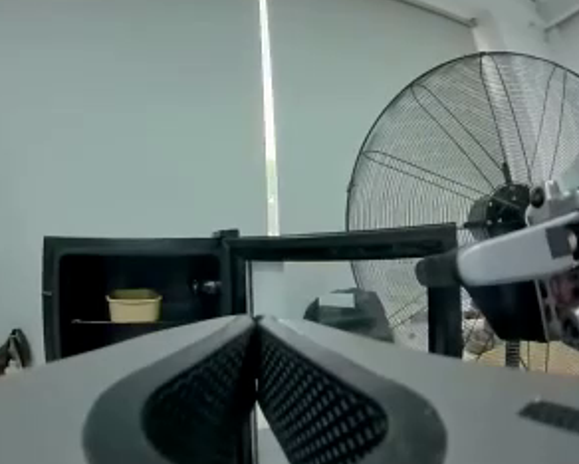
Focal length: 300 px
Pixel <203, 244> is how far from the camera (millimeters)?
575
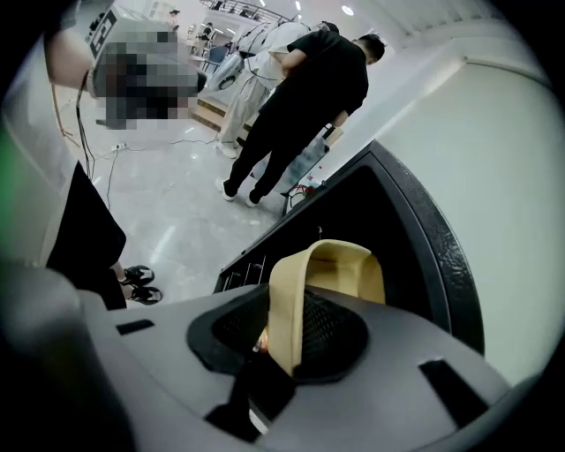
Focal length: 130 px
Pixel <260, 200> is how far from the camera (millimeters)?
1423
